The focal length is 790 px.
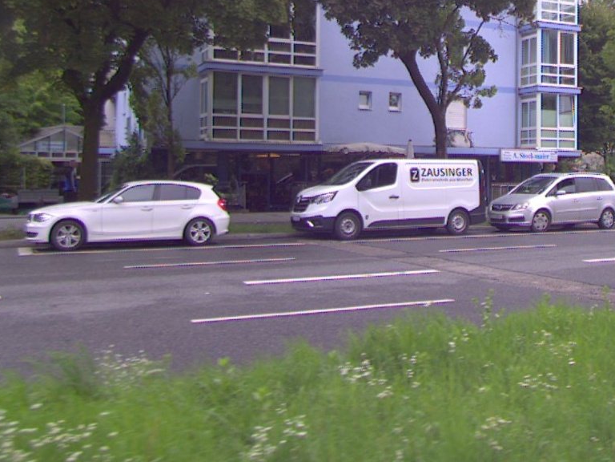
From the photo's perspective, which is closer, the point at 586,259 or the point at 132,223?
the point at 586,259

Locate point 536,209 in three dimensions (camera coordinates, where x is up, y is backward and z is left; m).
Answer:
(0.51, -20.87, -6.23)

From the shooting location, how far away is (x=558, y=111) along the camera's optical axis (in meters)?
34.1

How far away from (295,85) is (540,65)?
11.7 metres

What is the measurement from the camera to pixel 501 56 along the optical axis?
3458 cm

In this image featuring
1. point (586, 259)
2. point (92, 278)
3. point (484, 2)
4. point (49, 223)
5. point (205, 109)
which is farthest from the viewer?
point (205, 109)

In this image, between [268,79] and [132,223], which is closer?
[132,223]

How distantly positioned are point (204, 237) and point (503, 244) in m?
6.71

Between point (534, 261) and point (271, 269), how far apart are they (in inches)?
161

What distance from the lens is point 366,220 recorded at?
63.7 feet

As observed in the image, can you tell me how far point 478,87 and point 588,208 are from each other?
9.23m

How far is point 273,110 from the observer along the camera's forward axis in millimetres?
29672

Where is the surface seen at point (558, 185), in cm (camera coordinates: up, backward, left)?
(116, -2101, -691)

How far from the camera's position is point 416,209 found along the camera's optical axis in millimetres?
19850

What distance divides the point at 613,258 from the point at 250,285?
6.08 metres

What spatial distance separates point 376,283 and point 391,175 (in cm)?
959

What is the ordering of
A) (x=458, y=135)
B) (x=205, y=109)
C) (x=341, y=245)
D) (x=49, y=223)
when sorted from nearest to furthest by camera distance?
(x=341, y=245) → (x=49, y=223) → (x=205, y=109) → (x=458, y=135)

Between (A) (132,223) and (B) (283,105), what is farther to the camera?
(B) (283,105)

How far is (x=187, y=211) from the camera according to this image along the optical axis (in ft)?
59.0

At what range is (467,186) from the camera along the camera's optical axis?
66.9 feet

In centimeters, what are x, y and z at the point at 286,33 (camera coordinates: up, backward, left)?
(710, -2957, 77)

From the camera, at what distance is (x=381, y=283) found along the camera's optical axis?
10269 mm

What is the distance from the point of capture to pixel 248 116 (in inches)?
1162
